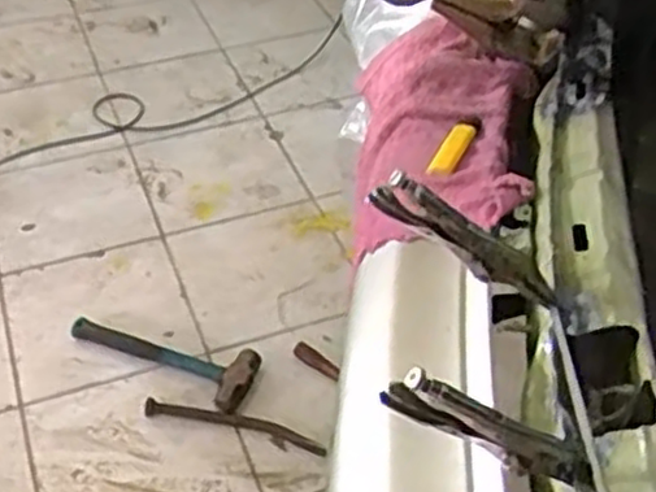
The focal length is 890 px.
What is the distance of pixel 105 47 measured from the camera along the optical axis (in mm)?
2225

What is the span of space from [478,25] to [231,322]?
0.83m

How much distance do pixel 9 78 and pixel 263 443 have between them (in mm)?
1239

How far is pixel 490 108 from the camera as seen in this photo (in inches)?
34.55

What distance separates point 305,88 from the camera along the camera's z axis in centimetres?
212.1

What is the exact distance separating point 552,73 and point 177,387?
0.81m

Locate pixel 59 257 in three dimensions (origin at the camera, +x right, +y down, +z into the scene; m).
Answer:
(-0.506, 0.022, 1.662)

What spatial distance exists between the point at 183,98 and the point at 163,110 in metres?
0.08

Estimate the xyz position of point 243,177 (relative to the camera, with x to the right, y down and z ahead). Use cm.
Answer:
(-17.8, -14.5, 187.8)

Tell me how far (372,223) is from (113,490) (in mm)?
701

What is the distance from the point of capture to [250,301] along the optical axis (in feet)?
5.21

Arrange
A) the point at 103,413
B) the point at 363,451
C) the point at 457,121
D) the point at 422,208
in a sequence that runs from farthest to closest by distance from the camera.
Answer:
the point at 103,413
the point at 457,121
the point at 363,451
the point at 422,208

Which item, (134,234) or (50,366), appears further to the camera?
(134,234)

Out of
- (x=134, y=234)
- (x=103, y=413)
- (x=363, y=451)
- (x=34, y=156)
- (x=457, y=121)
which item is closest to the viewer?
(x=363, y=451)

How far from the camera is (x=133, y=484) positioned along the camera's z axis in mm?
1313

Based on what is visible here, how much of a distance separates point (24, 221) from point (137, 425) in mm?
564

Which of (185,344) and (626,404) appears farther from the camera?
(185,344)

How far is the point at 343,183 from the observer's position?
174.5 centimetres

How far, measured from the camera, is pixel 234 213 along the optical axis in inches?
70.41

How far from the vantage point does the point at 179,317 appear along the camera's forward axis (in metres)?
1.57

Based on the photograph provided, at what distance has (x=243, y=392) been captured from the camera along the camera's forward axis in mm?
1430

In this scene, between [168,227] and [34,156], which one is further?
[34,156]

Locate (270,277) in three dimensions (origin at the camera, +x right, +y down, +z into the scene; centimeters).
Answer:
(-10.5, 5.7, 163.6)
